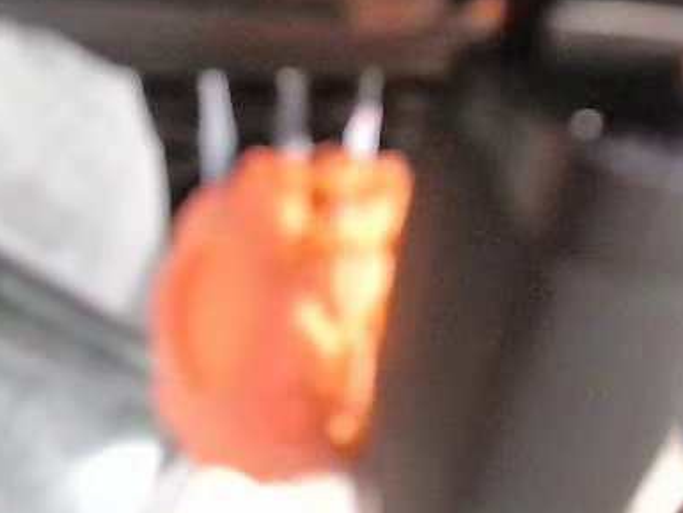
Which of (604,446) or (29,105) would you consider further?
(29,105)

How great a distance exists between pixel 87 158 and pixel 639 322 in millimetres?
652

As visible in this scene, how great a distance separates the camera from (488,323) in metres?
0.058

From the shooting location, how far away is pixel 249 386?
0.374 ft

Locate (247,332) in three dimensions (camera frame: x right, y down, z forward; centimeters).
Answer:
(-2.1, 1.6, 11.6)

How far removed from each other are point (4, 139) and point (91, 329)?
13.72 inches

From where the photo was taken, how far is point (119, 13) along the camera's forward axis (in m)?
0.061

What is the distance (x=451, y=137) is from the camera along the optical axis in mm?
59

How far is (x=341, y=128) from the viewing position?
5.33 inches

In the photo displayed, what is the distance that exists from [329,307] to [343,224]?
0.062ft

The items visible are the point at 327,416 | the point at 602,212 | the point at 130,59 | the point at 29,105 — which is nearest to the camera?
the point at 602,212

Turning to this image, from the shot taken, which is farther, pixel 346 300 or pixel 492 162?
pixel 346 300

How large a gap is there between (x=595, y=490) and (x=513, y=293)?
28 mm

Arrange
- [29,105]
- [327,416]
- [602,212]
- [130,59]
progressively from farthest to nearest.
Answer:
[29,105] → [327,416] → [130,59] → [602,212]

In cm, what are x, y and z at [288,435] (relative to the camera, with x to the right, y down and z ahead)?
(-1.1, 3.6, 10.9)

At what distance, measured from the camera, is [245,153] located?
5.27 inches

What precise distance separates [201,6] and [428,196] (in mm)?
34

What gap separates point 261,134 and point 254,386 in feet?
0.198

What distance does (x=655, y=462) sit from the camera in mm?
65

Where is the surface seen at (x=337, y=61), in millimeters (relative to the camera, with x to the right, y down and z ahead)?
(-1, -30, 80)

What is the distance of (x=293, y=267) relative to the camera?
0.365 feet

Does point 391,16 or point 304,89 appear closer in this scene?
point 391,16

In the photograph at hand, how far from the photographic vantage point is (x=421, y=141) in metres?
0.064
